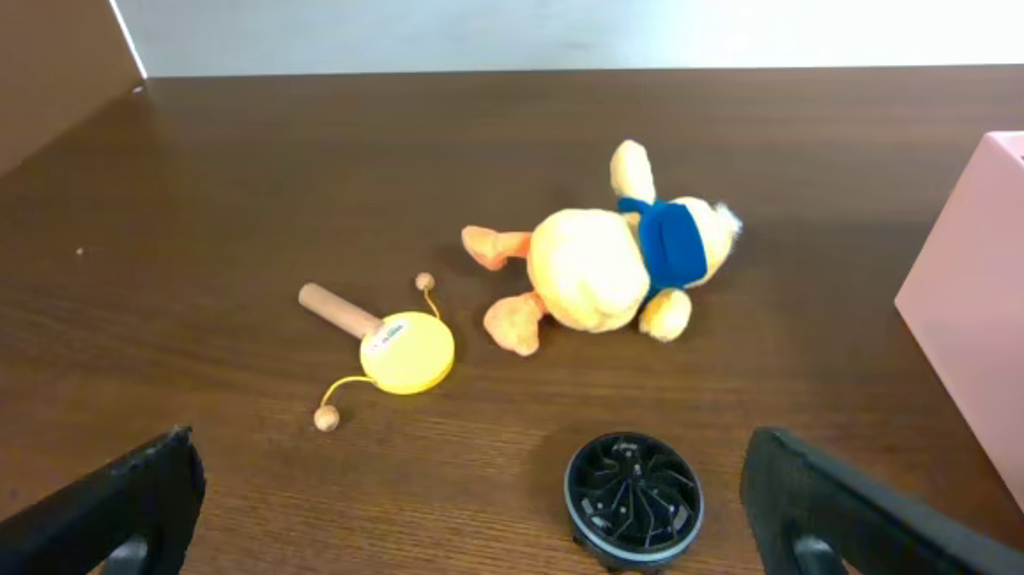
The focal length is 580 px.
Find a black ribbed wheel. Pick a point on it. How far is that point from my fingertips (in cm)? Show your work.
Where the fingertips would meet: pixel (471, 461), depth: about 9.5 cm
Black ribbed wheel: pixel (634, 489), depth: about 21.8 cm
Forward = object depth - fingertip depth = 21.8 - 9.5 = 12.3 cm
Right of the fingertips: about 6.1 cm
Down from the fingertips: about 5.4 cm
Straight-line distance = sqrt(forward^2 + right^2 + down^2) = sqrt(12.3^2 + 6.1^2 + 5.4^2) = 14.8 cm
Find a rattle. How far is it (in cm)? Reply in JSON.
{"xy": [405, 342], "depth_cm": 30.7}
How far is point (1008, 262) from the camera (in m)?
0.23
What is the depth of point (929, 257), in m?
0.28
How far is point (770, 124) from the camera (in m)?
0.47
